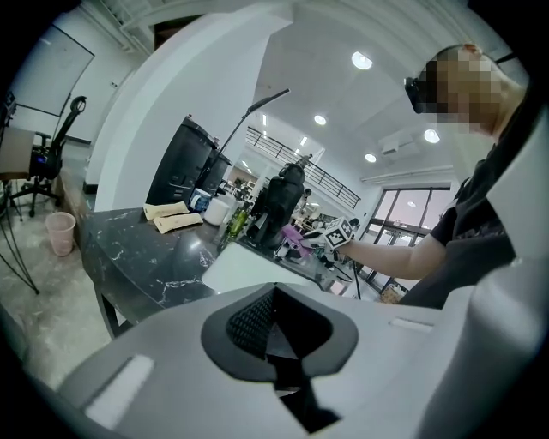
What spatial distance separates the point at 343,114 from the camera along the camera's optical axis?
347.5 centimetres

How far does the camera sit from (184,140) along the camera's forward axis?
2.724ft

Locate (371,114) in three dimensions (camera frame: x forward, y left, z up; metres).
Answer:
(2.811, -3.094, 3.292)

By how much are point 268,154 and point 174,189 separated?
5271mm

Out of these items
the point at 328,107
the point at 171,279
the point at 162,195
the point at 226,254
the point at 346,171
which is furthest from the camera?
the point at 346,171

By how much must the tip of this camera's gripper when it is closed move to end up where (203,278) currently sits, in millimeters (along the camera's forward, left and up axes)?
(122, 151, -69)

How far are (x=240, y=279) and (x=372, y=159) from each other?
6625mm

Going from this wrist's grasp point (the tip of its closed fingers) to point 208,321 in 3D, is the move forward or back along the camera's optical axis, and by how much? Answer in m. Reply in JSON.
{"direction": "back", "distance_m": 0.059}

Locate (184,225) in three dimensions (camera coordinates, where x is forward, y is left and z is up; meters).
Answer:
(0.349, 0.273, -0.020)

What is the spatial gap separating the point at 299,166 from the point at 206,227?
0.925m

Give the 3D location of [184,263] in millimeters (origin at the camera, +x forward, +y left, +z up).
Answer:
(230, 186, -94)

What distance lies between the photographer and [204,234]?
39.8 centimetres

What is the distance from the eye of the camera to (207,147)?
3.566 feet

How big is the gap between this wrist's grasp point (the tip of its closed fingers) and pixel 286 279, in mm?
395

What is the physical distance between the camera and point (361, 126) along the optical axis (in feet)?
11.445

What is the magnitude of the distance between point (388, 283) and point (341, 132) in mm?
5703

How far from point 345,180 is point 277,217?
242.07 inches

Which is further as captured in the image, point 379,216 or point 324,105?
point 379,216

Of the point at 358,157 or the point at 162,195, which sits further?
the point at 358,157

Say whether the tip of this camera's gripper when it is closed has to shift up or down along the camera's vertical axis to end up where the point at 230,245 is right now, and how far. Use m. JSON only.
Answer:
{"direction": "down", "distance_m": 0.047}

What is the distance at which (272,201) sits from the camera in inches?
47.59

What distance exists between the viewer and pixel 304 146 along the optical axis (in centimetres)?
555.1

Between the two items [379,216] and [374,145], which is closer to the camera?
[374,145]

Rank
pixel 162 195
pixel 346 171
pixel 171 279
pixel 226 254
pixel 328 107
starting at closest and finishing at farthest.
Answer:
pixel 171 279 → pixel 226 254 → pixel 162 195 → pixel 328 107 → pixel 346 171

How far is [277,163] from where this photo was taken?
5.628 m

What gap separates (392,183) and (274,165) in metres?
5.388

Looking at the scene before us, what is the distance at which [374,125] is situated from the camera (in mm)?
3115
